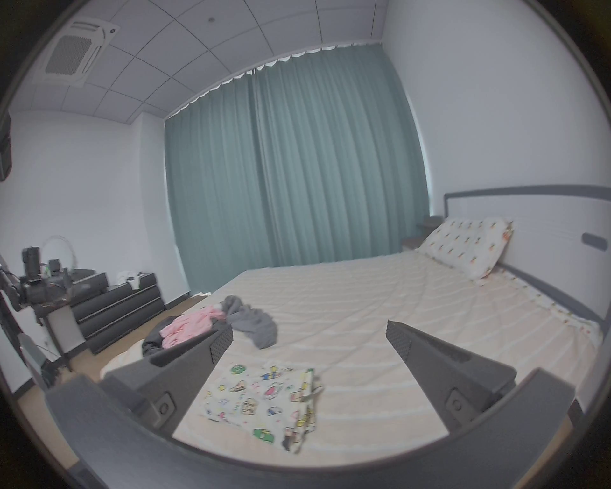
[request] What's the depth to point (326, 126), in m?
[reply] Around 1.474 meters
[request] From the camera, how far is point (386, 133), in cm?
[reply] Around 138.8 centimeters
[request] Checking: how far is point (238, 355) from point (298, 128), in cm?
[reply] Around 193.0 centimeters
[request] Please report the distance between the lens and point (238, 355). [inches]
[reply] Around 19.8 inches
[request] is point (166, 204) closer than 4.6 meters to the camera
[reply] Yes
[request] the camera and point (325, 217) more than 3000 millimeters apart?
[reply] No
